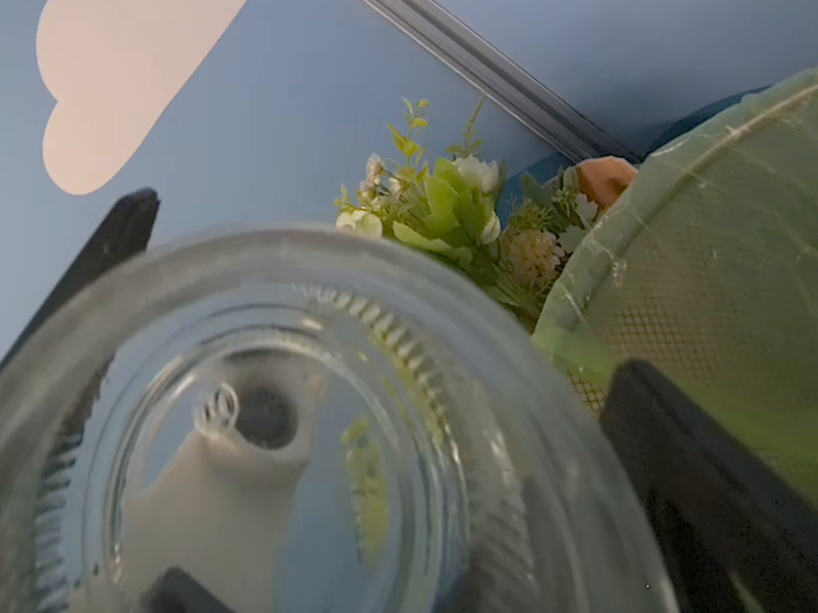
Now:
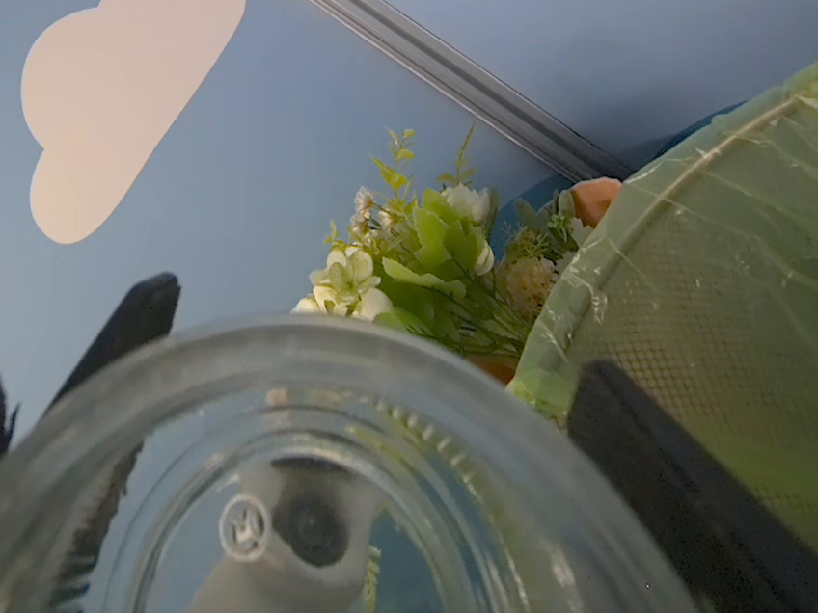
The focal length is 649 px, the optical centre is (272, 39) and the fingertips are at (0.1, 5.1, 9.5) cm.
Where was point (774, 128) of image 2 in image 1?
[804, 108]
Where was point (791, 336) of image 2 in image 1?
[801, 309]
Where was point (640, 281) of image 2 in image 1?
[659, 250]
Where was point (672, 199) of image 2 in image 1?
[697, 173]
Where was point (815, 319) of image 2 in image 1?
out of view
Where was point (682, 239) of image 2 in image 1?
[702, 212]
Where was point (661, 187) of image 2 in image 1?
[686, 161]
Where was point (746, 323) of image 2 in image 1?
[758, 294]
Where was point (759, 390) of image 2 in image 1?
[765, 358]
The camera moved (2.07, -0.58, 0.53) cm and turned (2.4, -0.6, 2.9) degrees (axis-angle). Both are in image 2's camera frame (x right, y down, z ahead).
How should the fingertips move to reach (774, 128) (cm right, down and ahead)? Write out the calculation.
In image 1: (804, 108)
Lens distortion: small
With the camera's turn undone = (804, 108) rotated by (-2.4, 0.6, -2.9) degrees = (821, 109)
Disparity in x = 821 - 774 = 47 px
Pixels from centre = 821 - 272 = 549 px
Depth = (focal length * move right - pixels from centre * move ahead) / disparity = (649 * 2.07 - 549 * 0.53) / 47 = (1343.43 - 290.97) / 47 = 1052.46 / 47 = 22.4 cm
Right of the camera: about 17.3 cm
Down from the camera: about 2.9 cm
From the fingertips = (right, down, depth) - fingertips = (17.3, 2.9, 22.4) - (0.1, 5.1, 9.5) = (17.2, -2.2, 12.9) cm
Between the fingers? no
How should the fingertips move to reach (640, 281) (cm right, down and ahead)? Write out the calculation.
In image 1: (659, 250)
Lens distortion: small
With the camera's turn undone = (659, 250) rotated by (-2.4, 0.6, -2.9) degrees = (685, 261)
Disparity in x = 685 - 640 = 45 px
Pixels from centre = 685 - 272 = 413 px
Depth = (focal length * move right - pixels from centre * move ahead) / disparity = (649 * 2.07 - 413 * 0.53) / 45 = (1343.43 - 218.89) / 45 = 1124.54 / 45 = 25.0 cm
Right of the camera: about 14.2 cm
Down from the camera: about 8.7 cm
From the fingertips = (right, down, depth) - fingertips = (14.2, 8.7, 25.0) - (0.1, 5.1, 9.5) = (14.1, 3.6, 15.5) cm
Between the fingers? no
